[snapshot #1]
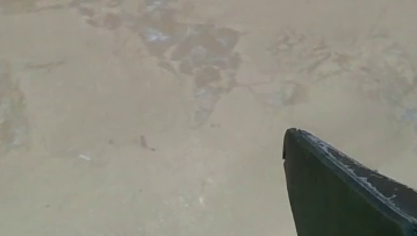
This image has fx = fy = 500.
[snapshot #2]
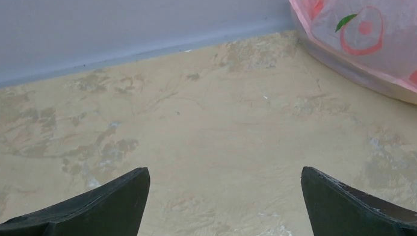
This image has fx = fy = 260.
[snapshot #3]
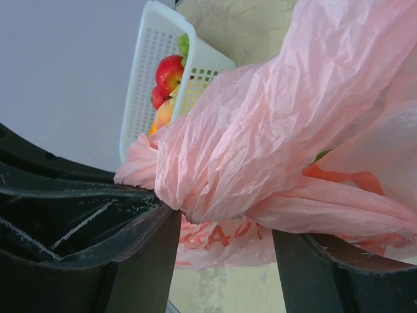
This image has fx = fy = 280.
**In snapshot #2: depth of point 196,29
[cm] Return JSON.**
{"value_cm": 52.3}

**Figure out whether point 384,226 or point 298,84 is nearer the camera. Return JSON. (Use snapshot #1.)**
{"value": "point 384,226"}

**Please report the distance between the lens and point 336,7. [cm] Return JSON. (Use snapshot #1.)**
{"value_cm": 57.5}

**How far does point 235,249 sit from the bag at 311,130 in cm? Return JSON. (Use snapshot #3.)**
{"value_cm": 7.2}

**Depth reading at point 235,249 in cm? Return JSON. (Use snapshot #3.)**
{"value_cm": 13.6}

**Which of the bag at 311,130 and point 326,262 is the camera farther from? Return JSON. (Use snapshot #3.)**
{"value": "bag at 311,130"}

